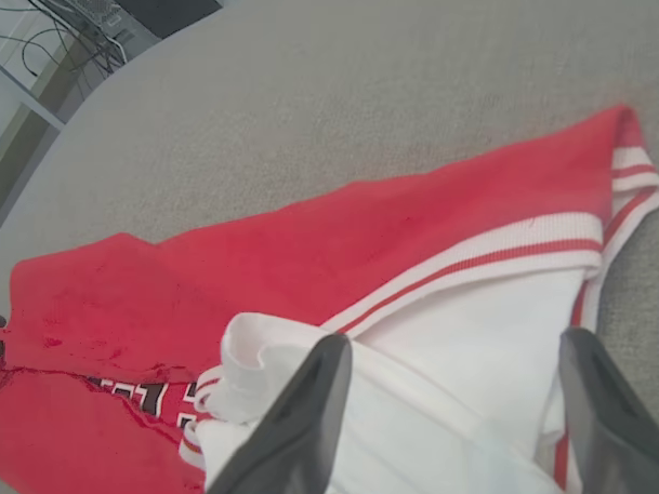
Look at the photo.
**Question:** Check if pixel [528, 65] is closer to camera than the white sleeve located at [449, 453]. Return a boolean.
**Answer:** false

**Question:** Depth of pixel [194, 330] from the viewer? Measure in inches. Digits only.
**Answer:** 10.0

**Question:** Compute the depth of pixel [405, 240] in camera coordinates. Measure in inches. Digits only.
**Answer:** 7.3

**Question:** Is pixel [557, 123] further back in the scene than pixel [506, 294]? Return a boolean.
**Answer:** true

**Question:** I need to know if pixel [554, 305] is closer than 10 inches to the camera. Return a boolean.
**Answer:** true

